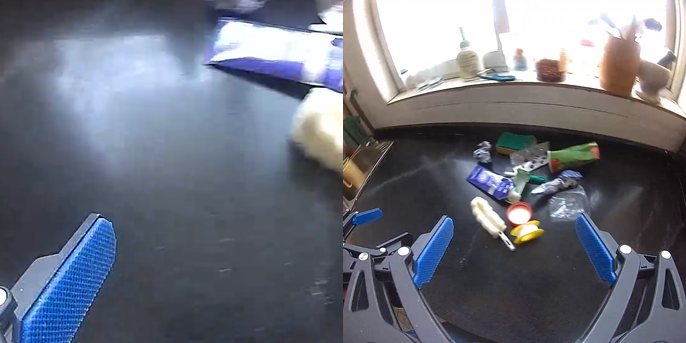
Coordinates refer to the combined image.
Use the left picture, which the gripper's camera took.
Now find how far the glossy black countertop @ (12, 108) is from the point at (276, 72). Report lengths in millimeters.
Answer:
Close to 235 millimeters.
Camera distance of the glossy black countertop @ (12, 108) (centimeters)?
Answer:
I'd say 32.8 centimeters.
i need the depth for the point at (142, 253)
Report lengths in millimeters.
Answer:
267 millimeters.
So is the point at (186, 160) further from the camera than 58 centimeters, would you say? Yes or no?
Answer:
No
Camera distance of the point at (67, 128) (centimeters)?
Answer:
Roughly 31.3 centimeters.
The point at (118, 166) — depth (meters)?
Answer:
The camera is 0.295 meters from the point at (118, 166).
